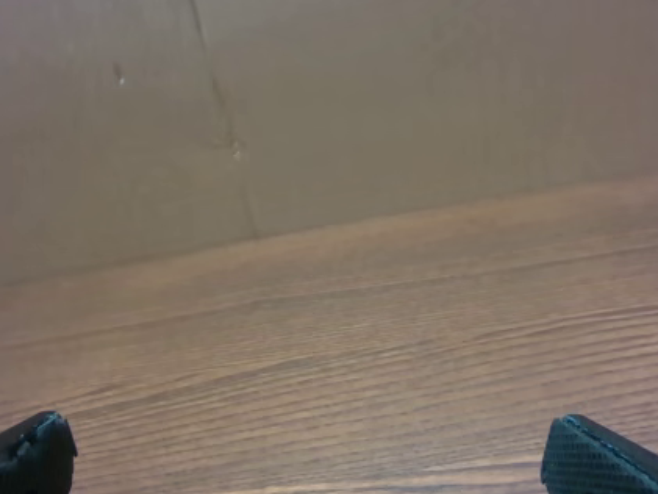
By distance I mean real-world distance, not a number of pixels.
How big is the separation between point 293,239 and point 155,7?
299 mm

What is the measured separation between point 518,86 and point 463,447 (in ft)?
1.379

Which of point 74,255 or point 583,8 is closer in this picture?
point 583,8

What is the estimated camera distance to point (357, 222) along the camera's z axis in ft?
2.102

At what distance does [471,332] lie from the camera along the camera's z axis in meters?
0.408

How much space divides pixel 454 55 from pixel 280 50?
0.189 metres

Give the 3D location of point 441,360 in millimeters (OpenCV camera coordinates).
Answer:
(84, 85, 384)

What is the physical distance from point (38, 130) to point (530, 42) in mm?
566

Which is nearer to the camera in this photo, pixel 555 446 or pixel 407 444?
pixel 555 446

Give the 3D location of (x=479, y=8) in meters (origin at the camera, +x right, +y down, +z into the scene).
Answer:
(0.157, -0.250, 0.539)

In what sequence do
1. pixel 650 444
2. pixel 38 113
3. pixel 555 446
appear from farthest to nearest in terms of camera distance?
pixel 38 113, pixel 650 444, pixel 555 446

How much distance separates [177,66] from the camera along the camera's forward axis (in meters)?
0.558

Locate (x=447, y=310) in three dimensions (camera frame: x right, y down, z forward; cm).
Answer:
(10.2, 5.5, 44.0)

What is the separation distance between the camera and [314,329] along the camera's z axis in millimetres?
450

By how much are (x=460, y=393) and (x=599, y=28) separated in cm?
43.3

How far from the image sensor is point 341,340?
1.406ft

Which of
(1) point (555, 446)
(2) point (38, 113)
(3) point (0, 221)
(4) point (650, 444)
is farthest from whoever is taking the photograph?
(3) point (0, 221)

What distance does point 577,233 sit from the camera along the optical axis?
51.5cm

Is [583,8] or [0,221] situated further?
[0,221]

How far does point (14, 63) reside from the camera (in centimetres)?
55.0

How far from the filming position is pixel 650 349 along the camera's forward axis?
1.167 ft

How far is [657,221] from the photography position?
508mm

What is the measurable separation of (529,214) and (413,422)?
32.5cm
